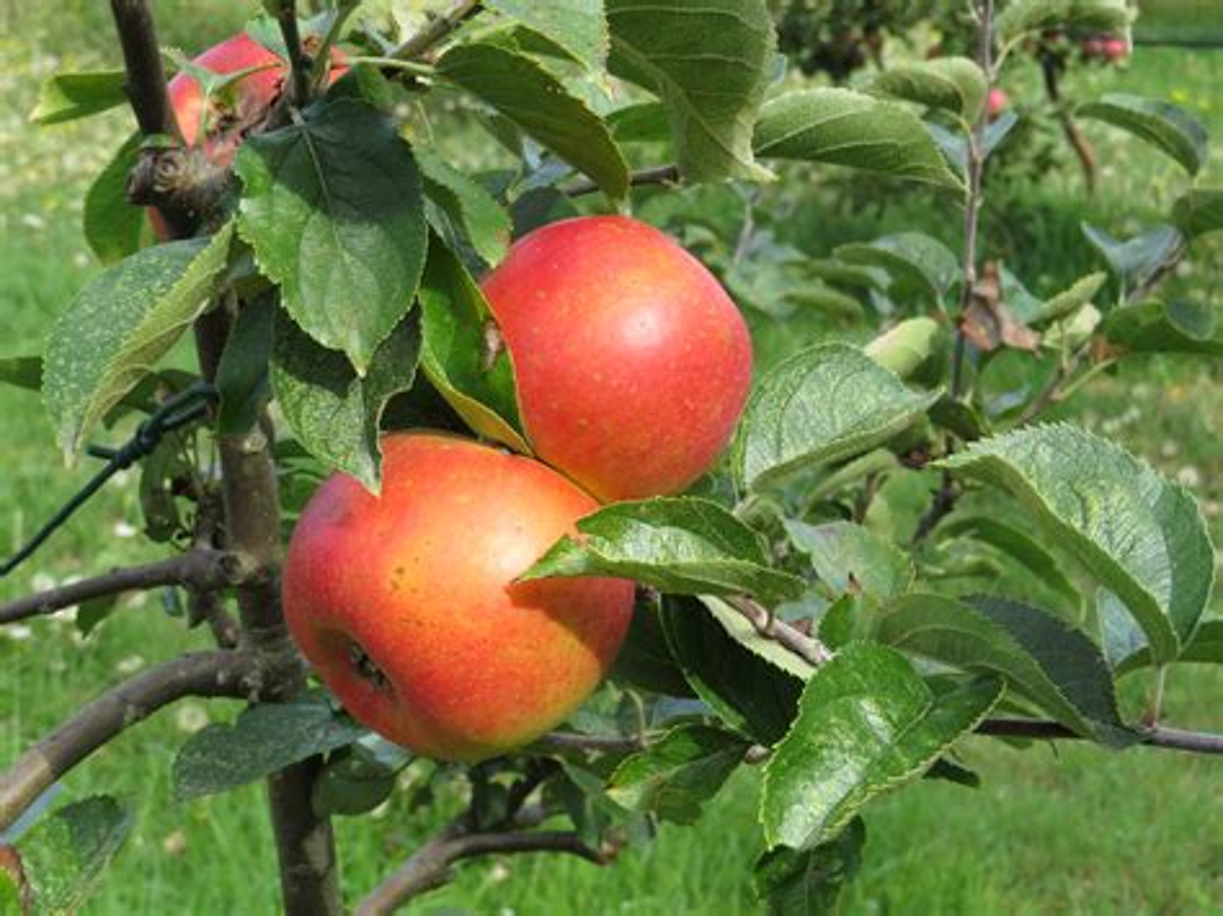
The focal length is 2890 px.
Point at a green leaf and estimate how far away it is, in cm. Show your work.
Position in the image: (669, 550)
Edge pixels: (553, 545), (801, 581)
Apparent span = sqrt((801 - 553)^2 + (581 - 545)^2) = 251 px
True span ≈ 5.5 cm
Depth = focal length * true span / apparent span = 2890 * 5.5 / 251 = 63.3 cm
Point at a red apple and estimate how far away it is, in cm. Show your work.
Position in the image: (450, 599)
Edge pixels: (316, 494), (581, 700)
Apparent span = sqrt((581 - 316)^2 + (700 - 494)^2) = 336 px
True span ≈ 7.7 cm
Depth = focal length * true span / apparent span = 2890 * 7.7 / 336 = 66.2 cm
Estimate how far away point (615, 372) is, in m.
0.67
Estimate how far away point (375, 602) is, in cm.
65.2
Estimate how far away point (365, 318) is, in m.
0.64
